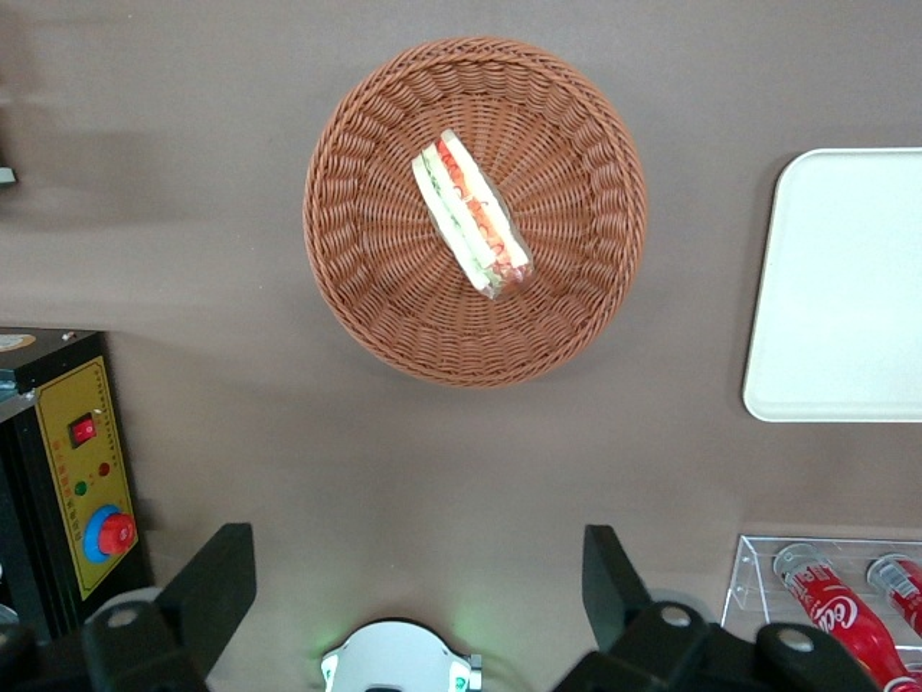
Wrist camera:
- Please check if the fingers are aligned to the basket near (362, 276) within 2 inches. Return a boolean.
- false
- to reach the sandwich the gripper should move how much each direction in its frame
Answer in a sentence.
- The fingertips will meet the sandwich after a gripper-frame move of 0.8 inches to the right, 4.4 inches up and 11.5 inches forward.
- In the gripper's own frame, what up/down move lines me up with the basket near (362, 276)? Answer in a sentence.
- The up/down offset of the basket near (362, 276) from the tool axis, in the gripper's own frame, is 2.5 inches up.
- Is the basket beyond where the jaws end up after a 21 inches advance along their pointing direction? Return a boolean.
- false
